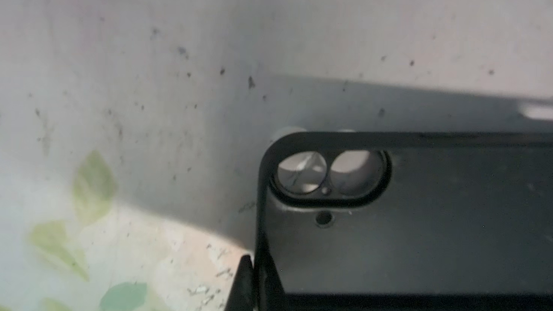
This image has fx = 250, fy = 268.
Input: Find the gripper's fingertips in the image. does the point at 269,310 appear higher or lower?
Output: lower
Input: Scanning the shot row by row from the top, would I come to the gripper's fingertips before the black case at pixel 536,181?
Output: no
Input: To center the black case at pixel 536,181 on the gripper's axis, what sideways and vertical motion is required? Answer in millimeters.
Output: 100 to the right and 30 up
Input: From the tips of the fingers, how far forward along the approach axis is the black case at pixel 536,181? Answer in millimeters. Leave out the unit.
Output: 8
